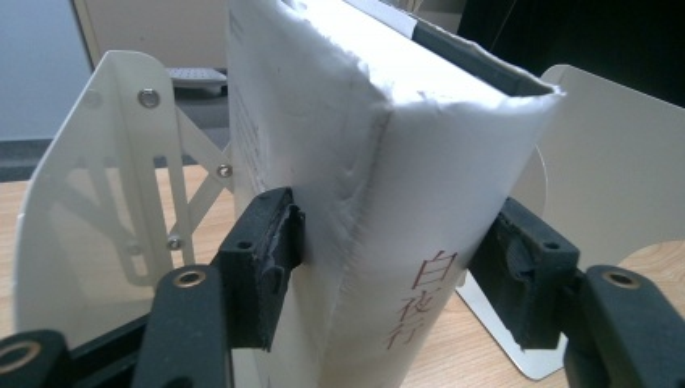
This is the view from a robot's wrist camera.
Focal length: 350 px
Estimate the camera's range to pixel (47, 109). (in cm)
Roughly 124.1 centimeters from the viewpoint.
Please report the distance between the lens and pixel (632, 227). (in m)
It's roughly 0.242 meters from the lens.
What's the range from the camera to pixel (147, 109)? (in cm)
It's roughly 16.9 centimeters from the lens.
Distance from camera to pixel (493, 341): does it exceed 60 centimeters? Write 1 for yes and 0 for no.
0
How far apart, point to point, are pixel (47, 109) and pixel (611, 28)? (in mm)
They're about 1951 millimeters apart.
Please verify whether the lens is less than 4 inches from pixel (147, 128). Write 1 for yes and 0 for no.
0
